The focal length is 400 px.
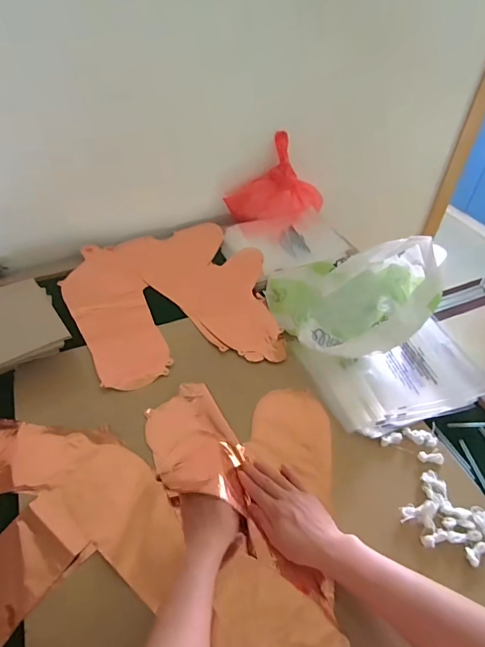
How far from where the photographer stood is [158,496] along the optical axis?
0.53 metres

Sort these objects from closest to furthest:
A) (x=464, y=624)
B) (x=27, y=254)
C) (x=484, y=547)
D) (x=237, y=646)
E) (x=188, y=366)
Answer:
(x=464, y=624), (x=237, y=646), (x=484, y=547), (x=188, y=366), (x=27, y=254)

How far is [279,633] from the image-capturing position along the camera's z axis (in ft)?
1.37

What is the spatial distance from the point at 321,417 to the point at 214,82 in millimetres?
721

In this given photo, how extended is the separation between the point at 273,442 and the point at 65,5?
831mm

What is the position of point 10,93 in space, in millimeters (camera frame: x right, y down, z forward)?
(-441, -429, 791)

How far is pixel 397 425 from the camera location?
1.987 ft

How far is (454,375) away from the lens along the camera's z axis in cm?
67.0

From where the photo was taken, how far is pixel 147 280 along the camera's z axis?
87.6 cm

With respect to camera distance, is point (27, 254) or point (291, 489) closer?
point (291, 489)

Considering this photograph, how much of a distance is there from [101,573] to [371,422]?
42.2 cm

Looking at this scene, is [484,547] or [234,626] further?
[484,547]

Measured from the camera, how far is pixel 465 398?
636mm

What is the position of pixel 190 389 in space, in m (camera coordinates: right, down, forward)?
(-0.083, 0.107, 0.630)

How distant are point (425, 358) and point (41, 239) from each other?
0.81m

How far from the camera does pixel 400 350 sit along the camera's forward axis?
2.329 feet

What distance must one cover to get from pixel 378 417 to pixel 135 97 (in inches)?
30.02

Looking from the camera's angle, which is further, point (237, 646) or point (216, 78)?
point (216, 78)

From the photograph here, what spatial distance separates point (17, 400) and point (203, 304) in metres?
0.38

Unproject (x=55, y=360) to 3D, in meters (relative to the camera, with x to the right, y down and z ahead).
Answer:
(-0.332, 0.067, 0.693)

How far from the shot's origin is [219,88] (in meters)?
0.91

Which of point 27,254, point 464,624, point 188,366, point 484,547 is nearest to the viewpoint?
point 464,624

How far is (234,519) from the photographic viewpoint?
46.6 cm
